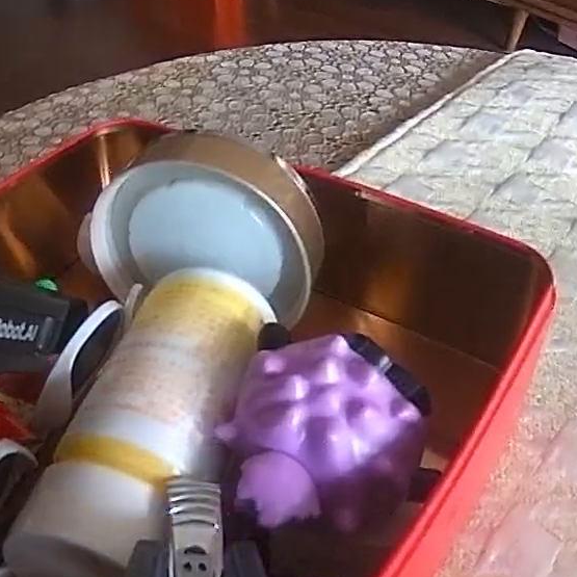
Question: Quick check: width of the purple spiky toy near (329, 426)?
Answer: 5.2 cm or so.

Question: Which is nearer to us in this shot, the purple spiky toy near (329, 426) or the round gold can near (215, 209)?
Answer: The purple spiky toy is nearer the lens.

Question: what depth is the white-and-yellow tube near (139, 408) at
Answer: It's 19.8 cm away.

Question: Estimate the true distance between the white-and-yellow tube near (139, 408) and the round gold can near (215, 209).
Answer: The distance is about 7.4 cm.

